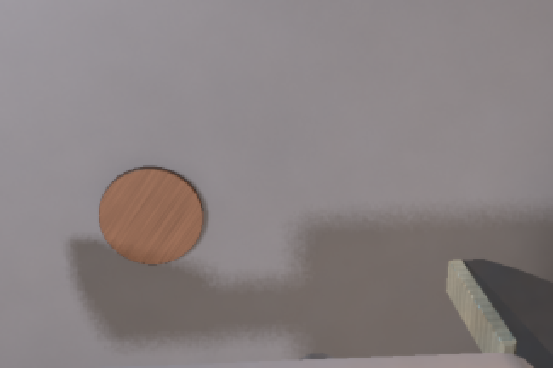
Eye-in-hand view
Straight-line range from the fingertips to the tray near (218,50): 55 mm.
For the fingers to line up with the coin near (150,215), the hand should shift 10 mm left.
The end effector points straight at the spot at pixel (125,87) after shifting 14 mm left and 25 mm up.
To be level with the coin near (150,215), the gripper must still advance 42 mm.
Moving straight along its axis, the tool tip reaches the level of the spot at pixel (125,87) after 43 mm.
